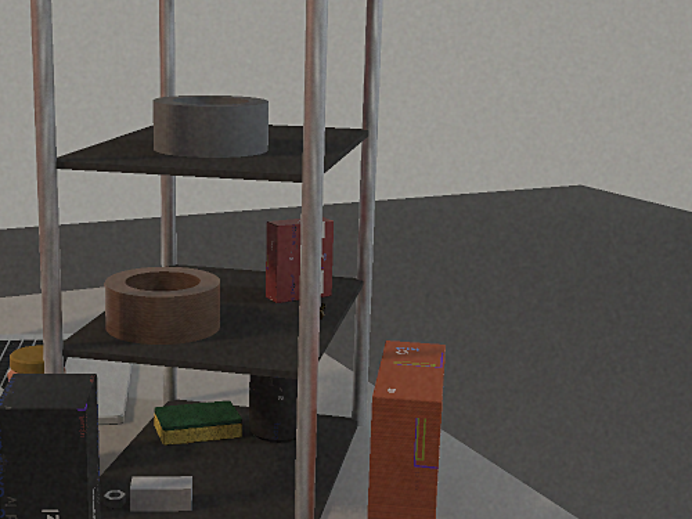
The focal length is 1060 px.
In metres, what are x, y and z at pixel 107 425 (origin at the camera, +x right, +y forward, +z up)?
(-0.293, 1.287, -0.204)

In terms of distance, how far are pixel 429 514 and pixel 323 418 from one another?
1.433ft

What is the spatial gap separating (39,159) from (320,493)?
456 mm

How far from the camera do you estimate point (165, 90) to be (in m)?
1.258

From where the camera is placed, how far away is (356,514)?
1095 mm

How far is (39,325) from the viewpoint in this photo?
5.437ft

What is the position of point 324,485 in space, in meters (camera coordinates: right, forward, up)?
(-0.023, 1.141, -0.242)

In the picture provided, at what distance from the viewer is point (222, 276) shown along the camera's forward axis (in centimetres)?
127.1

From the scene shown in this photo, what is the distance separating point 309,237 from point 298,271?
0.258 m

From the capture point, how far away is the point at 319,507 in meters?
1.091

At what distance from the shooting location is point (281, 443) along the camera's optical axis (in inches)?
48.84

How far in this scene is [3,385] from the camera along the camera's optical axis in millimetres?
1369

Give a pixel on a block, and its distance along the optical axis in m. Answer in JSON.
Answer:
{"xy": [161, 493], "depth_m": 1.061}

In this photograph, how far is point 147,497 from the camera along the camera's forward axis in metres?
1.061
